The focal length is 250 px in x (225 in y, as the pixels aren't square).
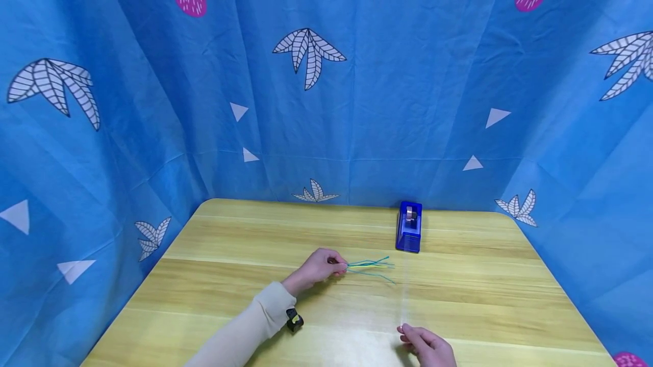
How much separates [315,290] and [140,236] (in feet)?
1.535

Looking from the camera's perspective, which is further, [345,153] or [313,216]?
[313,216]

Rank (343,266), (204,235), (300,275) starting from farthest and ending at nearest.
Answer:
(204,235) → (343,266) → (300,275)

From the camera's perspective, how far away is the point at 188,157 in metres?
0.743

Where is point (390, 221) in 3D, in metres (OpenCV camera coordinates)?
(0.207, 0.132, 0.771)

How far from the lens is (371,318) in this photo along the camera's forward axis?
0.531 m

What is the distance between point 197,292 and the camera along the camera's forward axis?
0.585 meters

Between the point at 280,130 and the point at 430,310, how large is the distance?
0.583 meters

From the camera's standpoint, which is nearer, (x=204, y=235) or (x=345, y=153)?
(x=345, y=153)

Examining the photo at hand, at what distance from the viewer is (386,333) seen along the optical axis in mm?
508

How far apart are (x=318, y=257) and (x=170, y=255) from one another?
1.372 feet

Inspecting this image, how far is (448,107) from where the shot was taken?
565 millimetres

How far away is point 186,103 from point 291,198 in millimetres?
412

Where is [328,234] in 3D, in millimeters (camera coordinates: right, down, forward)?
(11, 168, 736)

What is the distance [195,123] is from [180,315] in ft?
1.711

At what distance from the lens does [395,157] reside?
0.656m

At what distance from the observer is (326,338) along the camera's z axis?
1.665 ft

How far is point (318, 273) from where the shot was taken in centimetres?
52.1

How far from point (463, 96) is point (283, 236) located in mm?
605

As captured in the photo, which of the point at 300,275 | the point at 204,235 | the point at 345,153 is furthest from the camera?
the point at 204,235

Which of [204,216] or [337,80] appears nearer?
[337,80]

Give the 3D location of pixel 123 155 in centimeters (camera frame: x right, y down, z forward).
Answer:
(-46.0, -7.2, 56.7)

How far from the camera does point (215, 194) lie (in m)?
0.850
